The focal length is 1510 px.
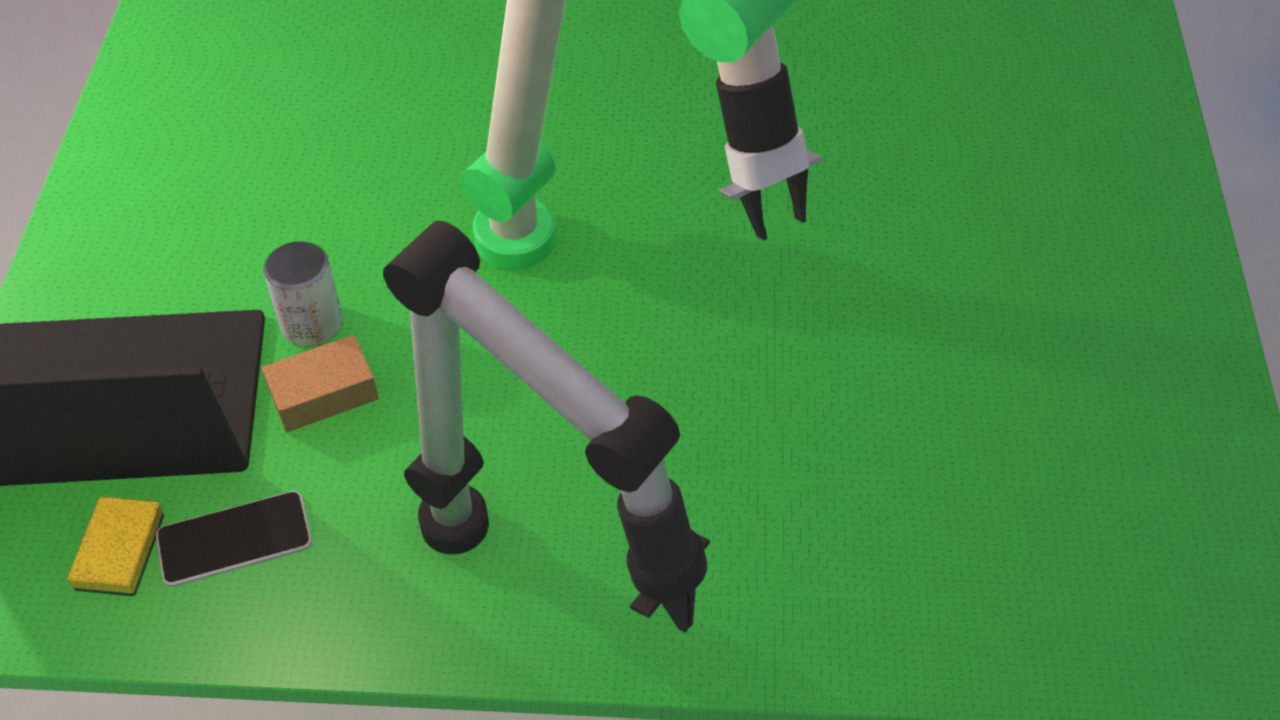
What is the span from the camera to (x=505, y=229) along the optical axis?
1818 millimetres

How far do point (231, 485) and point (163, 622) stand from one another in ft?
0.569

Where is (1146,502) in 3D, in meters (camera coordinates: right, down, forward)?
(0.550, 0.155, 1.635)

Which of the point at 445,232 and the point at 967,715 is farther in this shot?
the point at 967,715

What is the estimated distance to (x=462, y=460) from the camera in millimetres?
1505

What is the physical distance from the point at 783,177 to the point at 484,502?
466 mm

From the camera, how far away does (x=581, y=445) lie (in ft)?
5.530

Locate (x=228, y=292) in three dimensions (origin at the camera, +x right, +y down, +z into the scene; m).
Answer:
(-0.499, -0.082, 1.828)

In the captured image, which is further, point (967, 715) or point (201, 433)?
point (201, 433)

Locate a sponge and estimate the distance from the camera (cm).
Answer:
(116,546), 157.9 cm

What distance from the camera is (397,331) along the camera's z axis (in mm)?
1788

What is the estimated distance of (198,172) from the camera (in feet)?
6.412

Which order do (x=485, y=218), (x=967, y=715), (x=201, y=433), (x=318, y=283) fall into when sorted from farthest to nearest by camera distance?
(x=485, y=218) → (x=318, y=283) → (x=201, y=433) → (x=967, y=715)

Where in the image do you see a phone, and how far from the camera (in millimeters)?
(233, 538), 1604 millimeters

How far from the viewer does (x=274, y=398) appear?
1676 millimetres

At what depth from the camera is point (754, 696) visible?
1.497 metres

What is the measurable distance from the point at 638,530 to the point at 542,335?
191 mm

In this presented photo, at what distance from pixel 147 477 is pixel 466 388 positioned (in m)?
0.364

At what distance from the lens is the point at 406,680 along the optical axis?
4.954 feet
